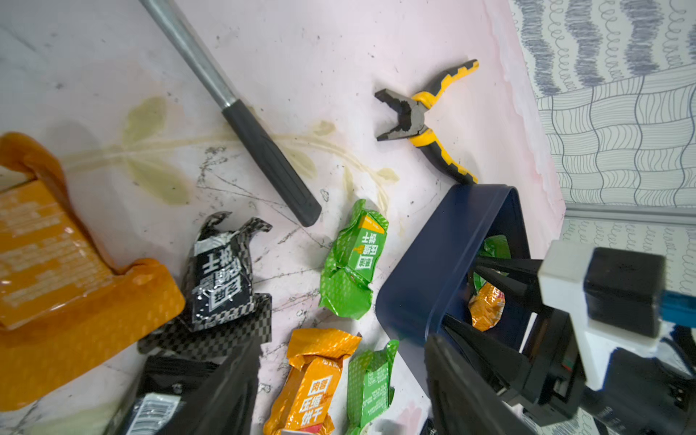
**In this photo, which edge of the green packet near (359, 245) faces toward the black packet near (216, 289): right or left?**
left

**If a curtain were drawn across the photo starting from the left edge, would the black packet near (216, 289) be hidden before the centre is?**
yes

**When handing tools across in bottom-to-top image order, which of the green packet near (359, 245) or the orange packet near (320, 349) passes over last?**
the green packet

**Pulled directly away from the camera, would the black packet near (216, 289) lead the way ahead of the green packet near (359, 245)?**
no

